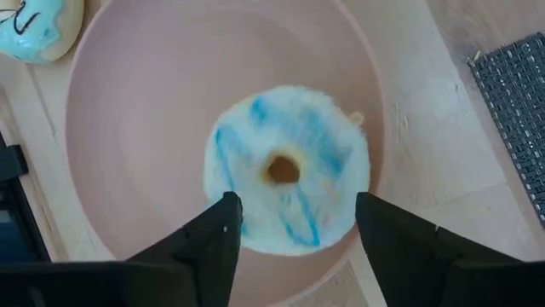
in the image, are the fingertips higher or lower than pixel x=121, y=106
In the image, the fingertips appear lower than pixel x=121, y=106.
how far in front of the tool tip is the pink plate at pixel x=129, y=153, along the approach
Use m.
About 0.065 m.
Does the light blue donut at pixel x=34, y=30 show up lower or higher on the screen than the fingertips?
The light blue donut at pixel x=34, y=30 is higher in the image.
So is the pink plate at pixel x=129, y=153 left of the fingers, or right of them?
Left, judging by the image.
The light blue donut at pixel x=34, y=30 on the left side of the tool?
yes
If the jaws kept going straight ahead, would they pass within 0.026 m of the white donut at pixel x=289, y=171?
yes
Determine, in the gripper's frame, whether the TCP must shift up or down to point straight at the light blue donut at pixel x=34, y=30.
Move up.
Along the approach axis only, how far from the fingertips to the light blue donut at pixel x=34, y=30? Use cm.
About 8.2 cm along the axis.
